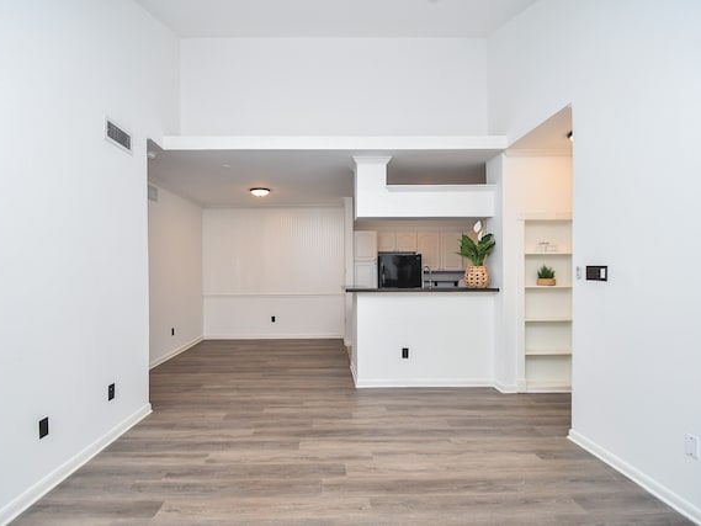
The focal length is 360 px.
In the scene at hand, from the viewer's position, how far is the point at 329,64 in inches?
157

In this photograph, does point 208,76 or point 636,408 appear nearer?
point 636,408

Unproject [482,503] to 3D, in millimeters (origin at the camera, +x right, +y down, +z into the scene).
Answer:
(701, 1282, 1960)

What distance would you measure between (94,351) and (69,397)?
33 cm

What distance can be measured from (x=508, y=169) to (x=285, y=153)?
2.29 meters

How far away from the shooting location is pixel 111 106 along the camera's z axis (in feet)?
8.72

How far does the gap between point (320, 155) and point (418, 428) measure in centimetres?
272

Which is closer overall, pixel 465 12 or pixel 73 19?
pixel 73 19

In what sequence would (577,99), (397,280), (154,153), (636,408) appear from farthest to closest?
(397,280) > (154,153) > (577,99) > (636,408)

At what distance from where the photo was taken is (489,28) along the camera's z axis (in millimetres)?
3859

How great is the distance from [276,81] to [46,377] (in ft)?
11.2

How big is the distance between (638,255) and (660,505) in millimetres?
1343

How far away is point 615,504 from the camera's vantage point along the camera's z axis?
1.98 metres

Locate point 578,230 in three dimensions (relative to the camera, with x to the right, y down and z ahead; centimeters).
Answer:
(163, -23, 266)

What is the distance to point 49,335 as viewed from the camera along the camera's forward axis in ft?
6.76

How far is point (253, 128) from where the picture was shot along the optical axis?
394cm

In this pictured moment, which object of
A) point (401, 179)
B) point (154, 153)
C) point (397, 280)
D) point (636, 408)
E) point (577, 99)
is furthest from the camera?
point (397, 280)

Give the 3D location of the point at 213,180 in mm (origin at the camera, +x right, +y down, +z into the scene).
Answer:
(-1817, -1095, 4751)

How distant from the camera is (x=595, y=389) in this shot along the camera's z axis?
2508 millimetres

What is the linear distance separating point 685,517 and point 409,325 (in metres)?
2.42

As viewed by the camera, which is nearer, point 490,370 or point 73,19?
point 73,19

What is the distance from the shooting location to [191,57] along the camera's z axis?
152 inches

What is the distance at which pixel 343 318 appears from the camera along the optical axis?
22.2 feet
